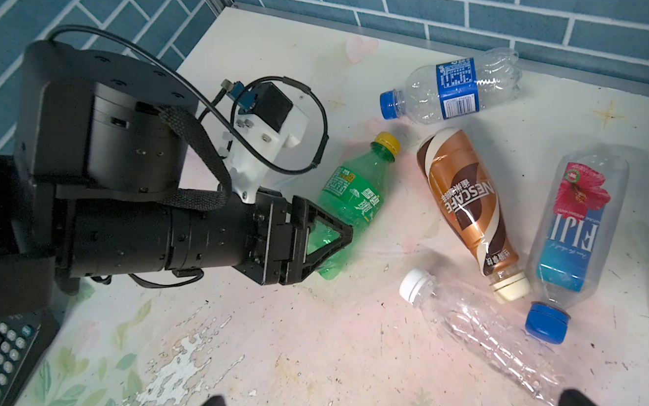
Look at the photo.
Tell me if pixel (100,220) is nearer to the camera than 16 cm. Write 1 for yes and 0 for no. 0
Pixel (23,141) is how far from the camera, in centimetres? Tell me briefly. The depth of pixel (23,141) is 18.5 cm.
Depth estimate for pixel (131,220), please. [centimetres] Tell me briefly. Along the camera's viewing axis, pixel (131,220) is 21.0 cm out.
